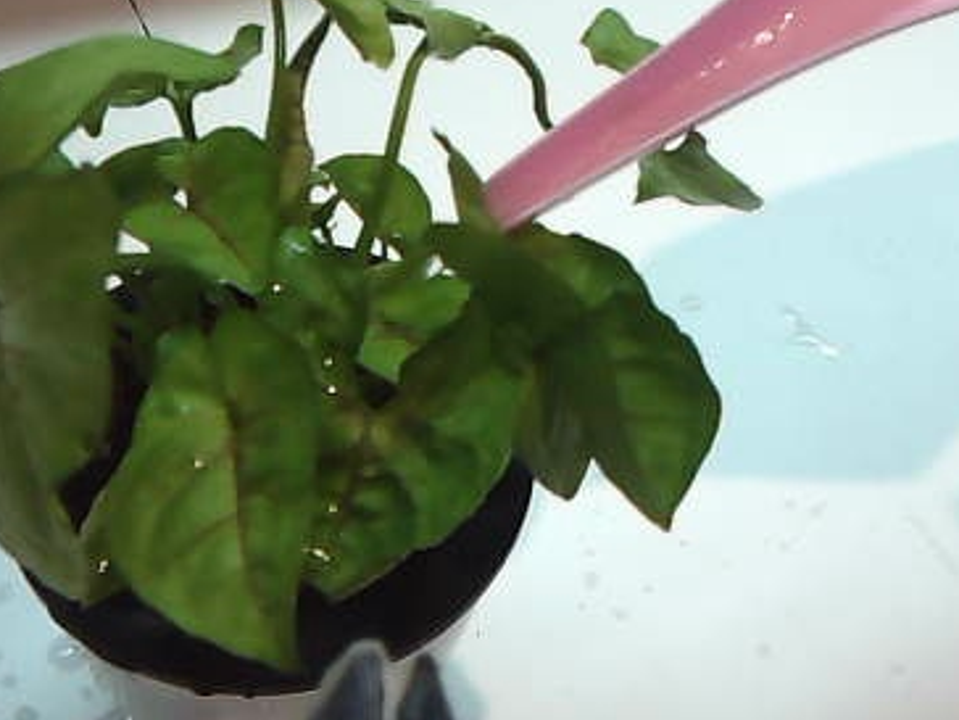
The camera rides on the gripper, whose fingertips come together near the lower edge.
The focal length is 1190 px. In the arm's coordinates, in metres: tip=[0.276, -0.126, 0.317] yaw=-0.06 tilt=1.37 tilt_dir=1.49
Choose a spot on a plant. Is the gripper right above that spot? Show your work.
Plant: pixel (212, 407)
Spot straight below the gripper: below the image
Gap right in the image ≈ -0.039 m
Gap up in the image ≈ 0.092 m
Image right, in the arm's axes = (cos(yaw), sin(yaw)) = (cos(-0.06), sin(-0.06)) = (0.998, -0.060)
Image up, in the arm's axes = (-sin(yaw), cos(yaw)) = (0.060, 0.998)
Move = gap right · image right + gap up · image up = -0.039 · (0.998, -0.060) + 0.092 · (0.060, 0.998) = (-0.033, 0.094) m
New position = tip + move = (0.276, -0.126) + (-0.033, 0.094) = (0.243, -0.032) m
Length of the move = √((-0.033)² + 0.094²) = 0.100 m
Lined up (within 0.02 m)? 0.100 ≥ 0.02, so no
